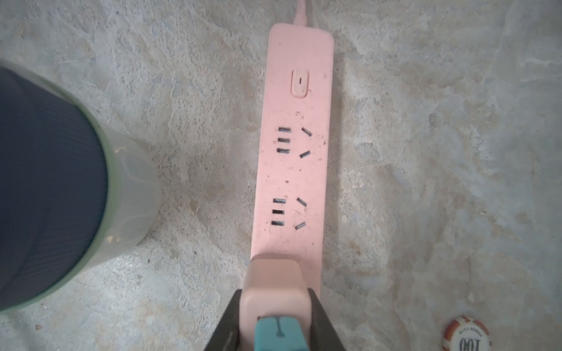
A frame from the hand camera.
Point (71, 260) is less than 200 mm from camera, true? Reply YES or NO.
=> YES
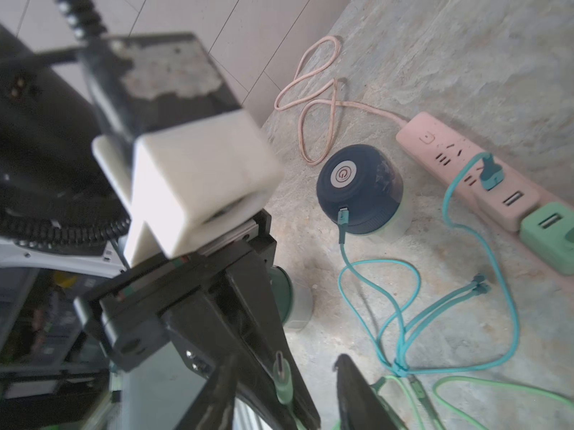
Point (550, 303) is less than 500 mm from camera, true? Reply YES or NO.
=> YES
